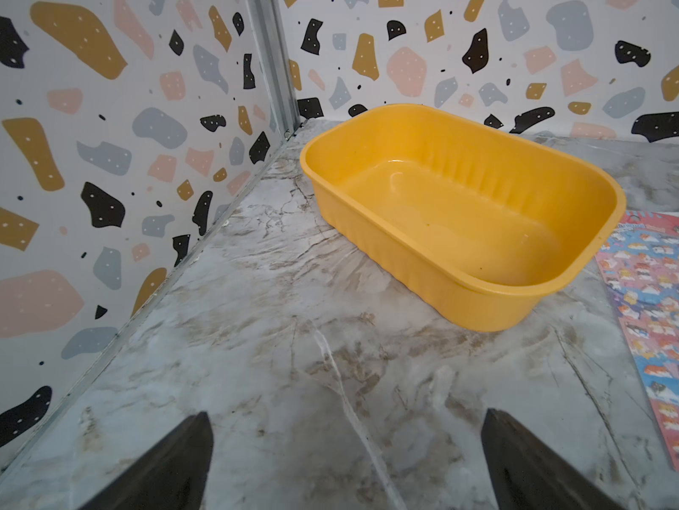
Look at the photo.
Say which is nearer to the lens: point 132,134 or point 540,373.
(a) point 132,134
(b) point 540,373
b

Pick the farther one: point 185,17 or point 597,422.
(a) point 185,17
(b) point 597,422
a

what's the real distance point 409,229 to point 566,360
(a) 7.7 centimetres
(b) 32.3 centimetres
(c) 66.2 centimetres
(d) 15.8 centimetres
d

Of the two, point 566,360 and point 409,229, which one is farther back?
(a) point 409,229
(b) point 566,360
a

